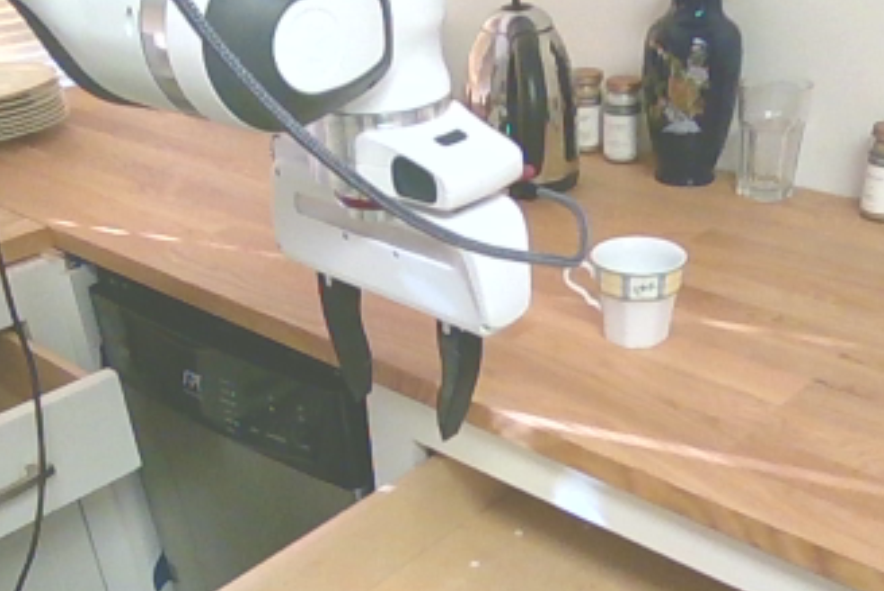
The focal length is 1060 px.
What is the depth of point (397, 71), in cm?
57.0
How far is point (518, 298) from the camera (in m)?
0.620
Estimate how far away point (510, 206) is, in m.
0.604
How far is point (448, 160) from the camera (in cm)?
57.9
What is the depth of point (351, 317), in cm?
71.7
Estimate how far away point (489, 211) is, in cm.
59.4
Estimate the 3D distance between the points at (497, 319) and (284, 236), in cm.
18.6
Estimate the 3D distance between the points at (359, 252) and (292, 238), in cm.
6.7
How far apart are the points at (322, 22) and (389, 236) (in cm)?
16.3
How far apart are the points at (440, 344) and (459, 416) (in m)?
0.058
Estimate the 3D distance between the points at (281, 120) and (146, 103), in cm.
9.1
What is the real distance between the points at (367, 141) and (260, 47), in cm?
10.9
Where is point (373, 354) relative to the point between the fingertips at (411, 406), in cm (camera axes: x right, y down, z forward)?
-2.8, -3.7, 1.2
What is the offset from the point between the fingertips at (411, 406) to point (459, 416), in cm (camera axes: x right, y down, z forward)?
3.5, 0.8, -3.5
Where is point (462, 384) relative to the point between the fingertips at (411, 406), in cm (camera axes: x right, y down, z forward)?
3.8, -1.3, -5.2
